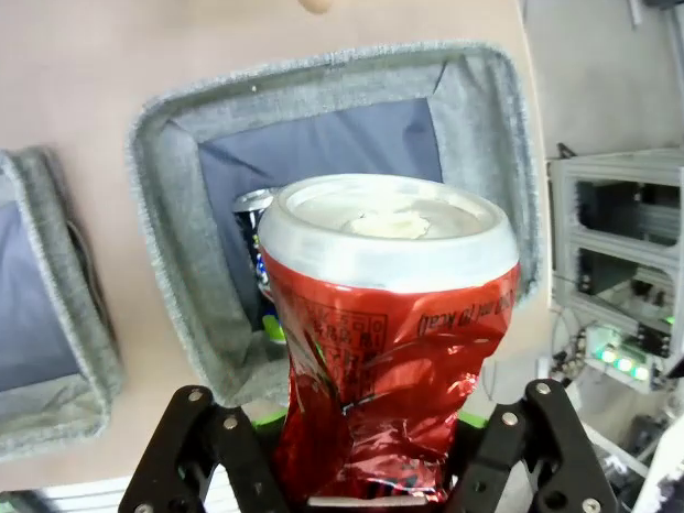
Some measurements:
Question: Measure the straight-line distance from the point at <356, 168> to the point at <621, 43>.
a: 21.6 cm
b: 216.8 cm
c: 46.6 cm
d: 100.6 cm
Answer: b

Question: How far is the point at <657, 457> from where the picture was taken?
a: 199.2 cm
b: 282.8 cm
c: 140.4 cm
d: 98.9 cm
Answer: d

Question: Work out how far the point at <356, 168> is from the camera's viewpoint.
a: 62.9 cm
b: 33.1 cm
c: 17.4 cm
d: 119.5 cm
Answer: b

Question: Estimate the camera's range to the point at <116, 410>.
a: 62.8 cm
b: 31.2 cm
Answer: b

